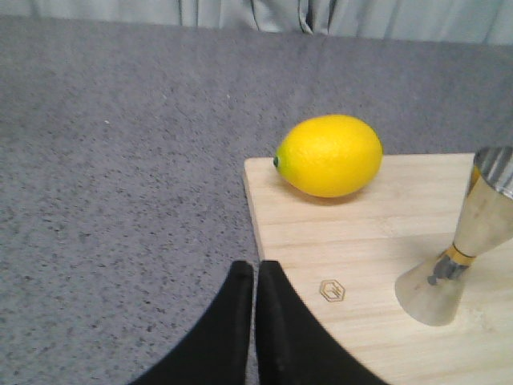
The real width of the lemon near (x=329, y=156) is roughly 7.2 cm.
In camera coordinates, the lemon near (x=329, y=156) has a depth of 29.0 cm.
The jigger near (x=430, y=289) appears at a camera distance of 25.1 cm.
